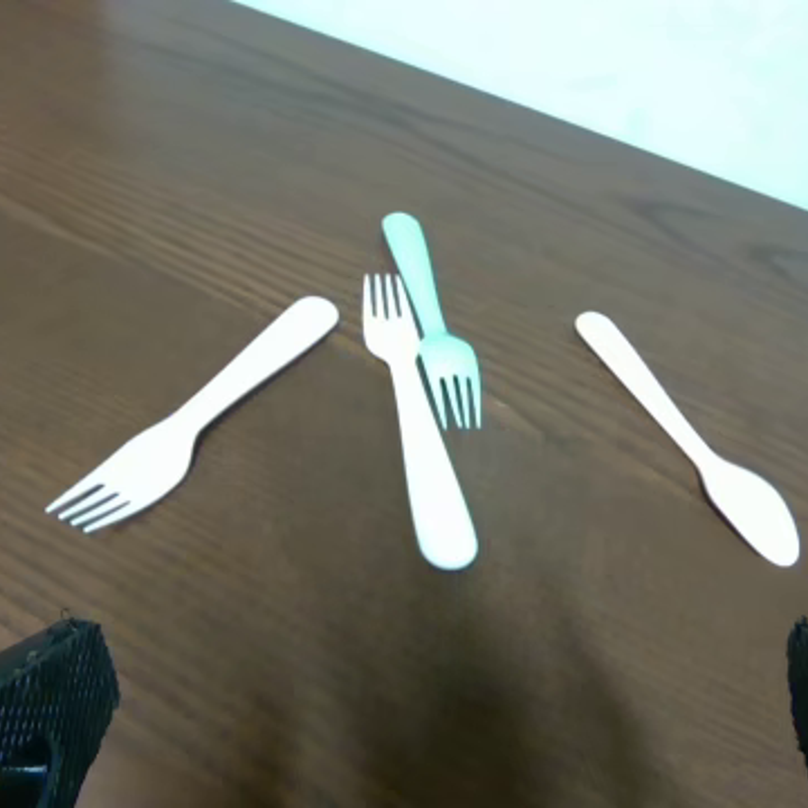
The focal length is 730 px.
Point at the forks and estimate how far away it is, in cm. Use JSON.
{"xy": [420, 427], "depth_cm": 30.9}
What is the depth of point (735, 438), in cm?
35.2
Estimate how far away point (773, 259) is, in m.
0.488
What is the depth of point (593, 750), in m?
0.233
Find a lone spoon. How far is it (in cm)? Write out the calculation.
Pixel: (690, 438)
Endpoints: (575, 326), (797, 554)
Span in the image = sqrt((797 - 575)^2 + (554 - 326)^2) = 318 px
True span ≈ 15.2 cm
Depth = focal length * true span / span in the image = 730 * 15.2 / 318 = 34.9 cm
